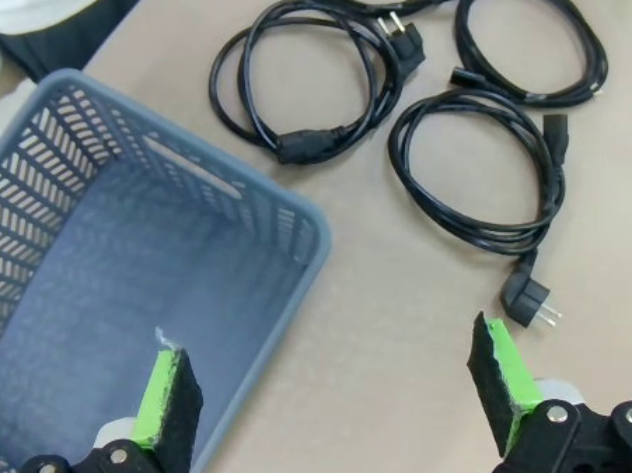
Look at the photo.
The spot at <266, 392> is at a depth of 380 millimeters.
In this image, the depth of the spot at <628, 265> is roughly 410 millimeters.
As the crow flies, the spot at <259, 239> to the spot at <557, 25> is 384 millimeters.
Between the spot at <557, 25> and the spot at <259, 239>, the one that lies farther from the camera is the spot at <557, 25>.
